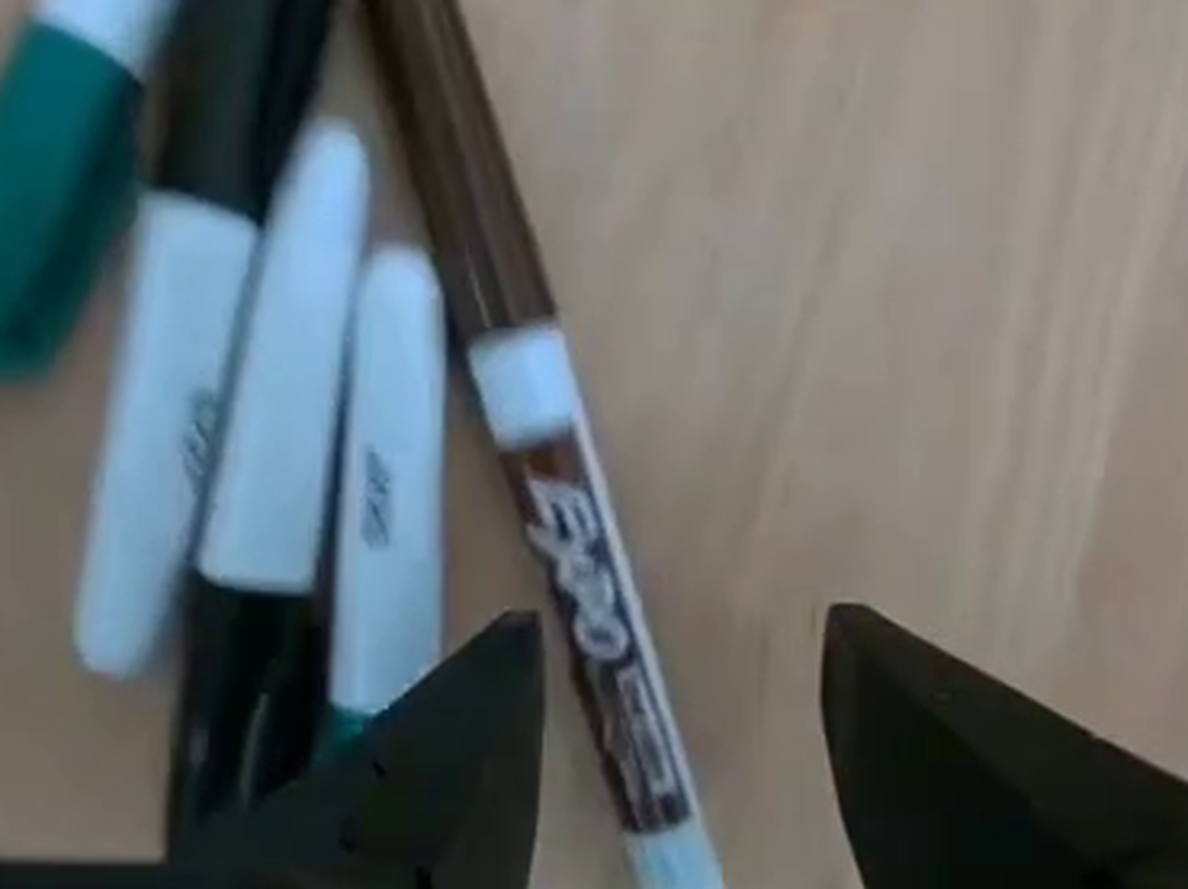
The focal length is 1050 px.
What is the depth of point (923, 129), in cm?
13.6
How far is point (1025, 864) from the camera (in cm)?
6.6
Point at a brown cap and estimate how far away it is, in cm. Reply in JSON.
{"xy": [486, 251], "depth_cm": 11.5}
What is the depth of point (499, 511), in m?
0.127
